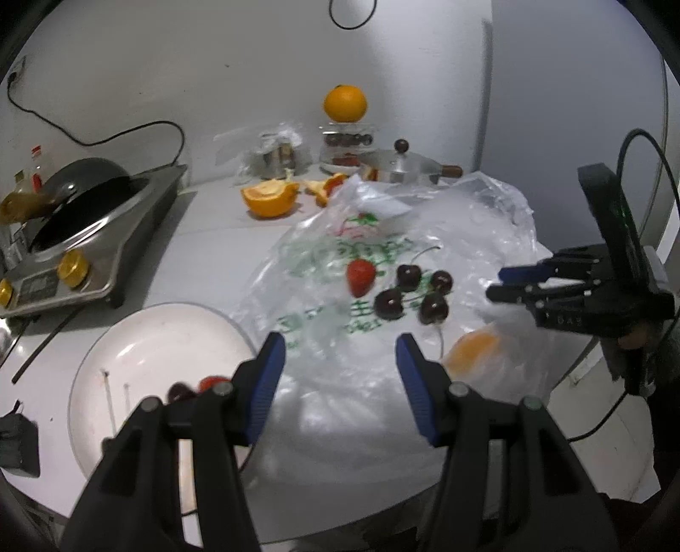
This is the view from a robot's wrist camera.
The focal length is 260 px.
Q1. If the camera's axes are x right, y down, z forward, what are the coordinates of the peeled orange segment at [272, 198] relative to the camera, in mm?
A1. (-96, -112, 364)

